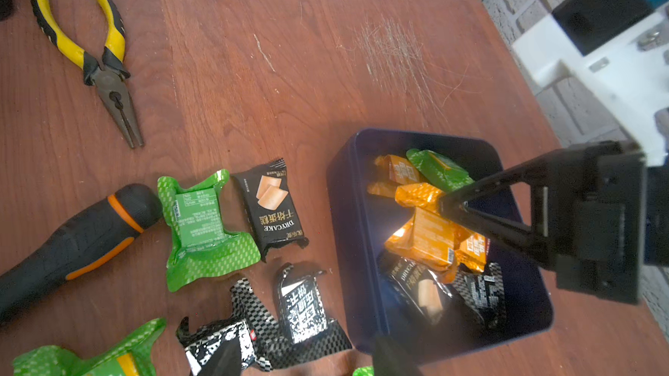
Query: Suppose the screwdriver located at (100, 231) gets carried past the black packet located at (275, 225) to its far side. Would it go right or left across the image?
Result: Right
Query: Drag the screwdriver located at (100, 231) horizontally toward the nearest side edge of the frame. Which of its sides is at the back, right or left?
Result: Right
